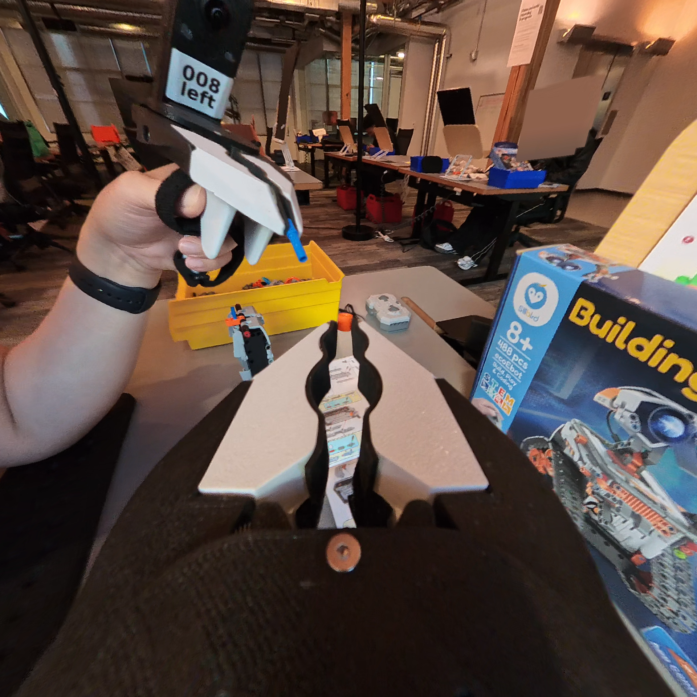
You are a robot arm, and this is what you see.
the surface at column 505, row 364 distance from lens	30cm
spatial distance the surface at column 3, row 476 to the surface at column 533, row 225	481cm
the surface at column 14, row 388 depth value	26cm
Euclidean the surface at column 524, row 26–the surface at column 14, row 388	395cm
the surface at column 235, row 443 range from camera	7cm
spatial distance the surface at column 505, row 364 to the surface at column 1, row 87	815cm
